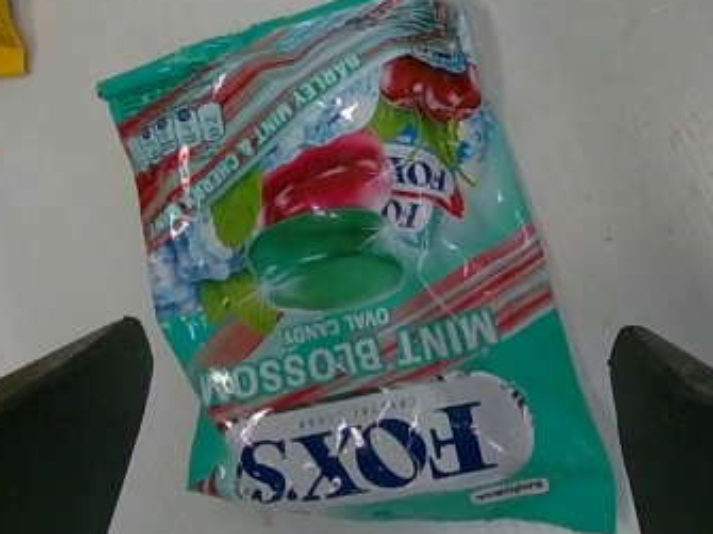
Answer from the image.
the spot at (54, 313) farther than the spot at (81, 443) by - 7.5 inches.
depth to the spot at (697, 175) - 9.2 inches.
farther from camera (the spot at (1, 511) vs the spot at (556, 267)) - The spot at (556, 267).
3D dist the spot at (335, 58) to the spot at (1, 511) - 7.0 inches.
